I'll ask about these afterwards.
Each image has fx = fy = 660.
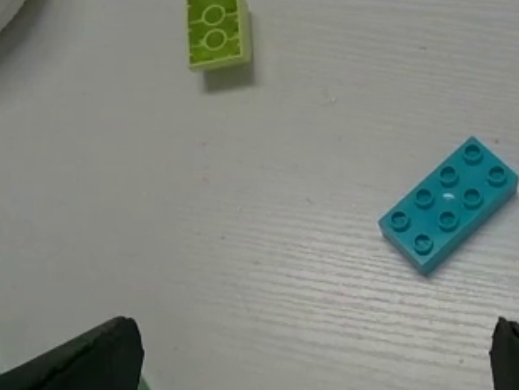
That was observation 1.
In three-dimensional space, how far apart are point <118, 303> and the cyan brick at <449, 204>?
About 18.1cm
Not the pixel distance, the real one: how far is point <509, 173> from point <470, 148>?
About 2.2cm
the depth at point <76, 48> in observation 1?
About 43.2cm
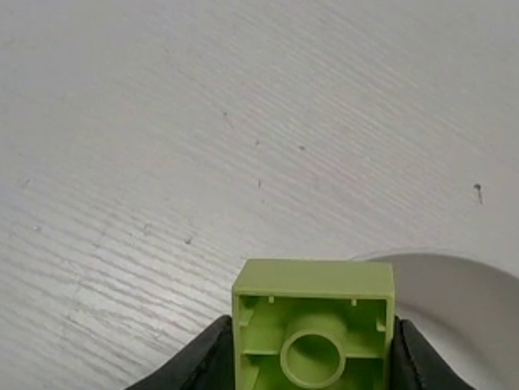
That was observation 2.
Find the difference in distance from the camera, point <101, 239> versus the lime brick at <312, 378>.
About 13.9cm
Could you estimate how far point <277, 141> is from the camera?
About 30.1cm
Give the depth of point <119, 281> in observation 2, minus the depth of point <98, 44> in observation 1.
-15.9cm
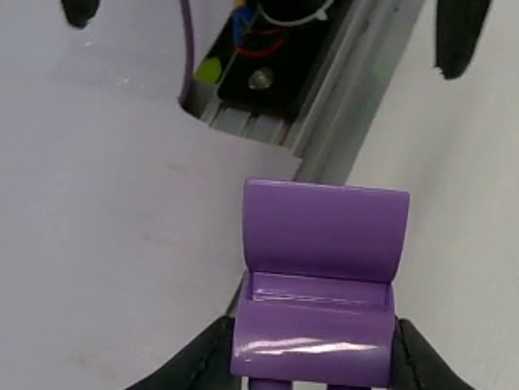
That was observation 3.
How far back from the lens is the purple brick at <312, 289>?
About 13.3cm
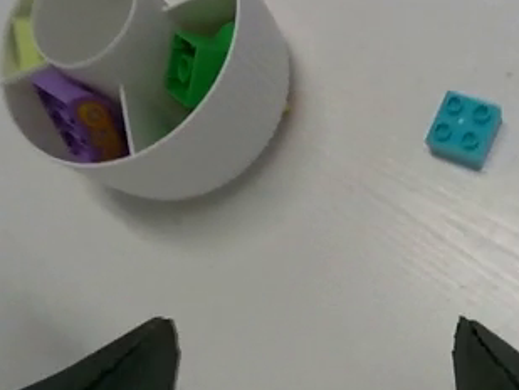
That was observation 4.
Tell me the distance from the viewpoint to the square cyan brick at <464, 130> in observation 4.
About 35.4cm
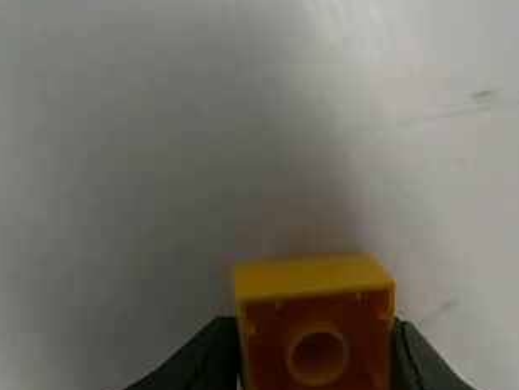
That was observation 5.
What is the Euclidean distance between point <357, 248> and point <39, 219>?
About 7.0cm
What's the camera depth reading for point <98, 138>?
About 14.4cm
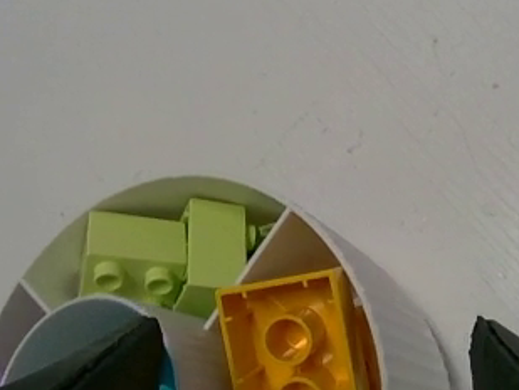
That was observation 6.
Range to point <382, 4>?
About 31.0cm
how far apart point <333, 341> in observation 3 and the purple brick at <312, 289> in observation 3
About 1.2cm
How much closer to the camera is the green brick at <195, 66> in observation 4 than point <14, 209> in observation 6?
5.7cm
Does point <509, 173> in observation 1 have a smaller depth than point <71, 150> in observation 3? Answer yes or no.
Yes
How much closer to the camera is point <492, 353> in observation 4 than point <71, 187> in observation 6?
25.9cm
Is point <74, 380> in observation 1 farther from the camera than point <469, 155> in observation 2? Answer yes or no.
No
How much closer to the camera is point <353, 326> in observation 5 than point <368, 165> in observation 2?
17.3cm
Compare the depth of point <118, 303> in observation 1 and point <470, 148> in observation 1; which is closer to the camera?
Point <470, 148> in observation 1
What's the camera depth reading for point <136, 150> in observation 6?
About 36.1cm
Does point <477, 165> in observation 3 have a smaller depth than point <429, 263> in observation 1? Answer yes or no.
No
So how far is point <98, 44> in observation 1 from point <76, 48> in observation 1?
About 1.5cm
